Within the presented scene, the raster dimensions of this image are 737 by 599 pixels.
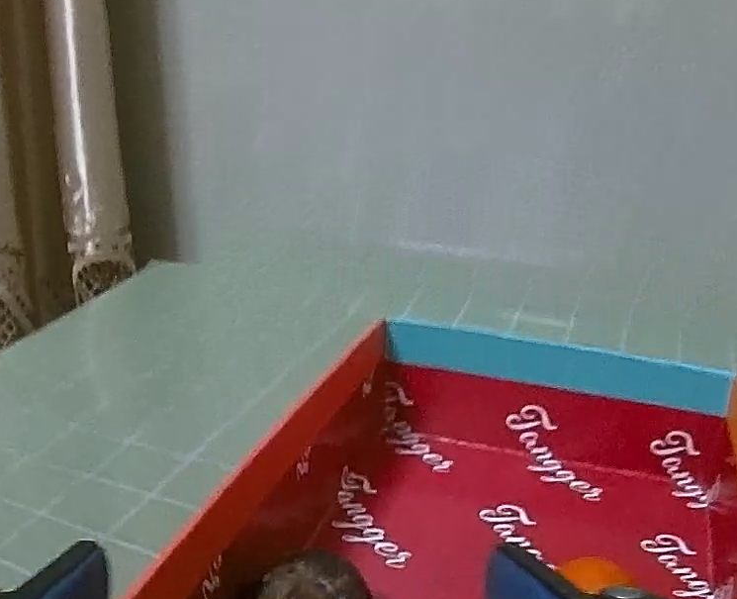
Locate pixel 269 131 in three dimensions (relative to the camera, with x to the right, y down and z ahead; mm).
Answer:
(-84, -148, 634)

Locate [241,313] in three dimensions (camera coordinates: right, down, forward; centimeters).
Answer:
(-8.9, 0.9, 52.0)

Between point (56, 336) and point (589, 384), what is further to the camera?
point (56, 336)

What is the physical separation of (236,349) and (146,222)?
12.10 inches

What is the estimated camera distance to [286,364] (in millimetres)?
440

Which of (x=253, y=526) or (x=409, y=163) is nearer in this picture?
(x=253, y=526)

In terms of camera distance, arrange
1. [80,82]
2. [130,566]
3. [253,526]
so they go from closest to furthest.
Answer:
[253,526] → [130,566] → [80,82]

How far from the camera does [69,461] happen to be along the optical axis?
1.088 ft

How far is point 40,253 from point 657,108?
21.25 inches

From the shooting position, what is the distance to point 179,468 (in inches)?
13.05

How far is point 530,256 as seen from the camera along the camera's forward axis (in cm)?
57.7

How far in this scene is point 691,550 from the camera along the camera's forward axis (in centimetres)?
27.2

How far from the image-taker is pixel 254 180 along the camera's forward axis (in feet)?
2.143

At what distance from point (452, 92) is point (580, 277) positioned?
17.4 cm

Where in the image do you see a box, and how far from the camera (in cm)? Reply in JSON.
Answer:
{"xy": [556, 484], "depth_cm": 31.8}

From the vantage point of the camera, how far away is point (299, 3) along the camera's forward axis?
1.926 ft

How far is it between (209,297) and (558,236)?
27.2 centimetres

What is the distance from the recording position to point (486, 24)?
53.7cm
